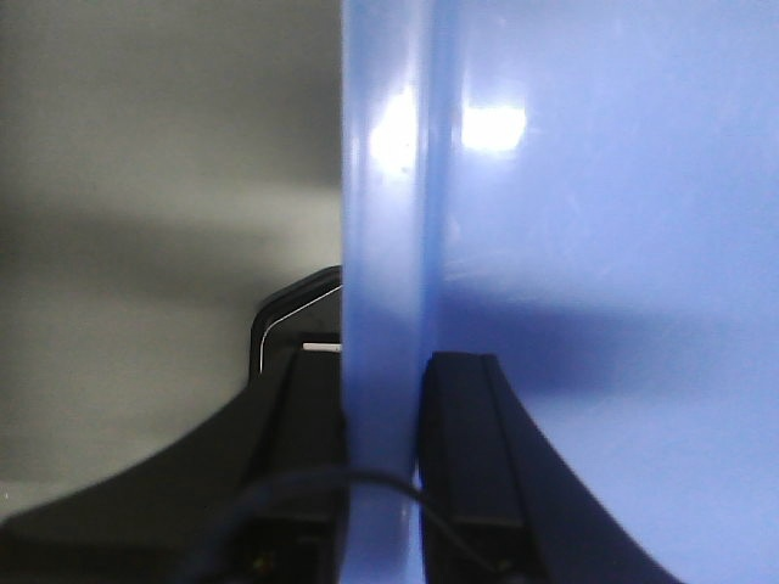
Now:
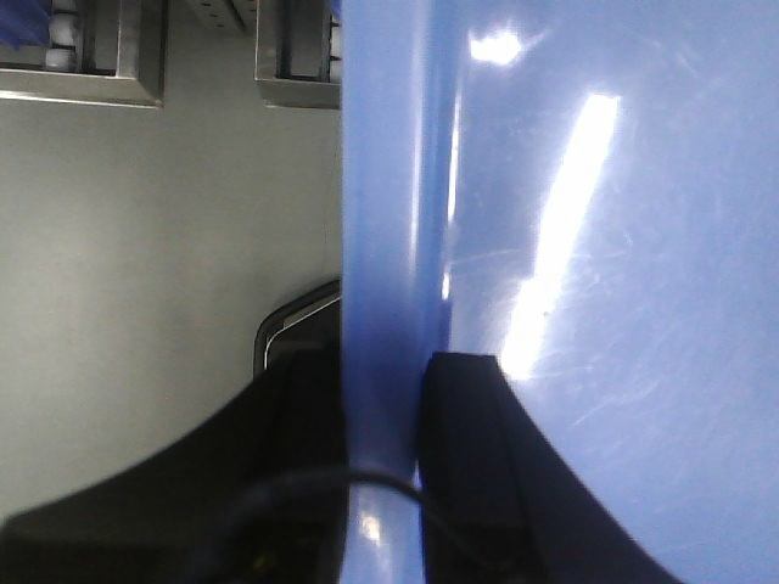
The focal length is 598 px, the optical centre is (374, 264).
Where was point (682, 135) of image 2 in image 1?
[735, 128]
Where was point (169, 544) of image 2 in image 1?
on the gripper
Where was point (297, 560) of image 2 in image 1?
on the gripper
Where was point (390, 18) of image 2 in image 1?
out of view
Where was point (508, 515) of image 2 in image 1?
on the gripper
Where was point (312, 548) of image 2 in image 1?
on the gripper
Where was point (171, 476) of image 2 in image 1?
on the gripper
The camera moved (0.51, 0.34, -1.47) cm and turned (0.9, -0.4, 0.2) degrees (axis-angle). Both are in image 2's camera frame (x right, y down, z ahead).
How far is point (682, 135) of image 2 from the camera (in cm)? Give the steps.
Match in image 1: (735, 128)
Lens distortion: small
Corrected for the turn = (735, 128) rotated by (-0.9, 0.4, -0.2) degrees = (739, 136)
Shift in x = 739 - 682 = 57 px
Pixels from centre = 739 - 374 = 365 px
Depth = (focal length * move right - pixels from centre * move ahead) / shift = (598 * 0.51 - 365 * (-1.47)) / 57 = (304.98 - (-536.55)) / 57 = 841.53 / 57 = 14.8 cm
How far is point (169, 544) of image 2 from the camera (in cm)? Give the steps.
Match in image 1: it moves with the camera, so can't triangulate
Depth by eye ≈ 5.8 cm
